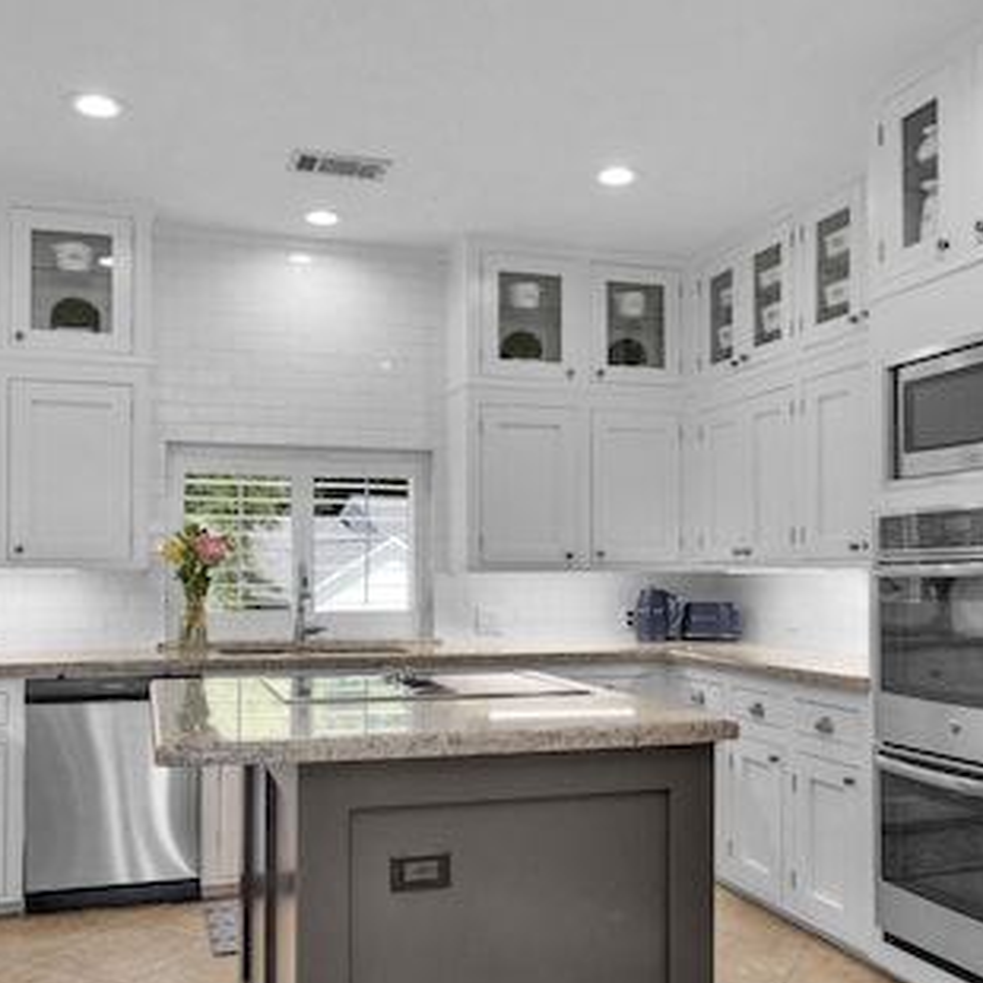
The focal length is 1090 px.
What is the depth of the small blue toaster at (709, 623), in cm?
520.3
